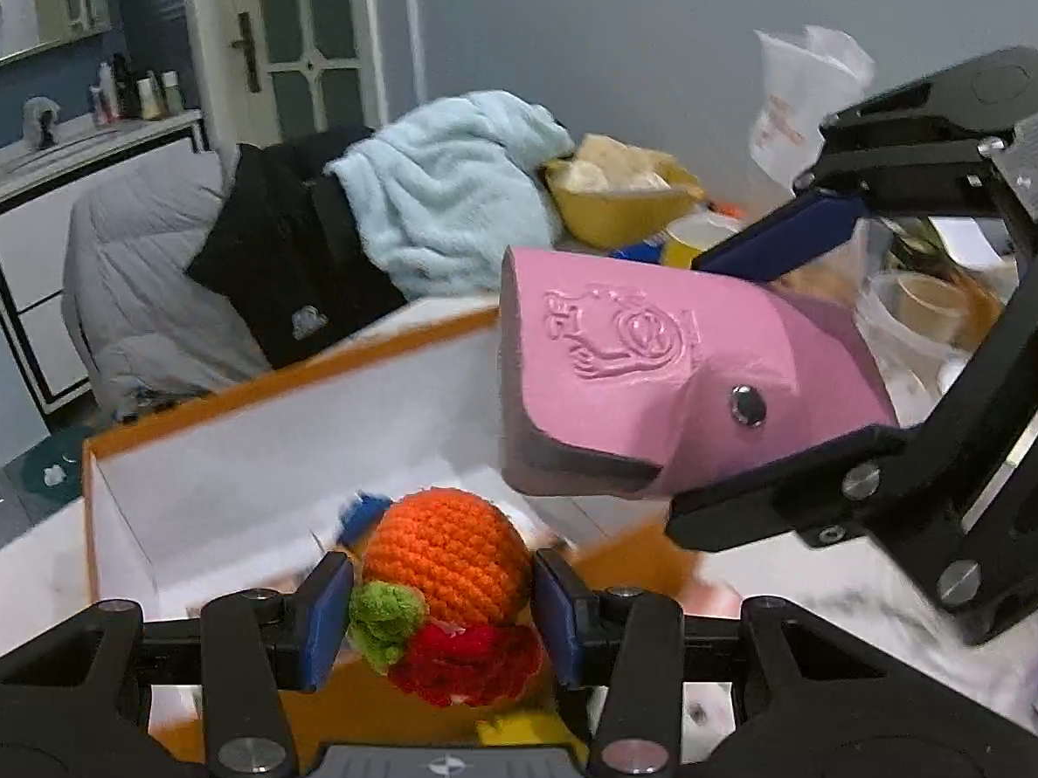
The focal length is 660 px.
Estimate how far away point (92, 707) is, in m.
0.06
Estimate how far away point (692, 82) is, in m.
0.79
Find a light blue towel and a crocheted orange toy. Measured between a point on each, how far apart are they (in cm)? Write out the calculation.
Light blue towel: pixel (443, 189), depth ≈ 69.8 cm
Crocheted orange toy: pixel (447, 568), depth ≈ 14.0 cm
Offset across the image ≈ 27.9 cm
Depth offset = 69.8 - 14.0 = 55.8 cm
Straight-line distance = √(offset across the image² + depth offset²) = √(27.9² + 55.8²) = 62.4 cm
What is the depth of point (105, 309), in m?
0.81
